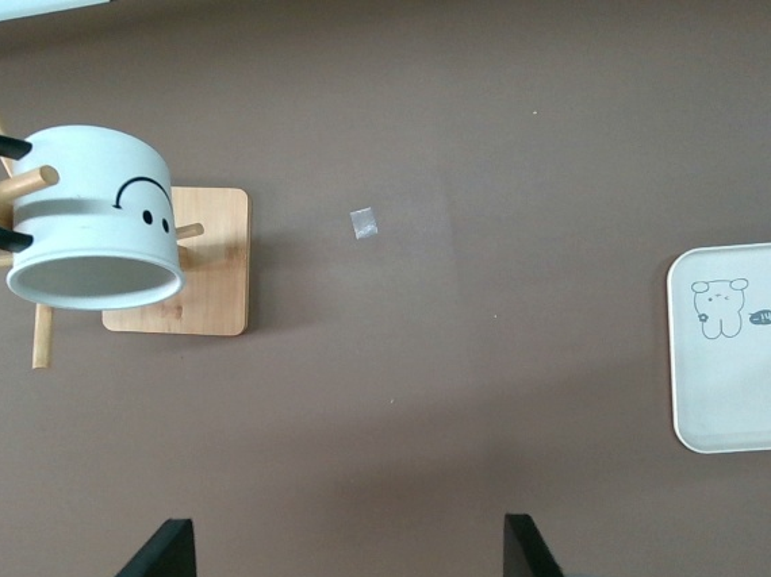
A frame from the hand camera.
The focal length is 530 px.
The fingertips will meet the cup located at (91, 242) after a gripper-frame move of 15.1 cm left, 9.9 cm up and 12.9 cm forward.
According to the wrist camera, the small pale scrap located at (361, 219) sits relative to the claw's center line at 14.6 cm up.
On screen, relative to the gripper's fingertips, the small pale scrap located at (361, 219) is higher.
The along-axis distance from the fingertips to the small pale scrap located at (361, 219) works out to 41.9 cm.
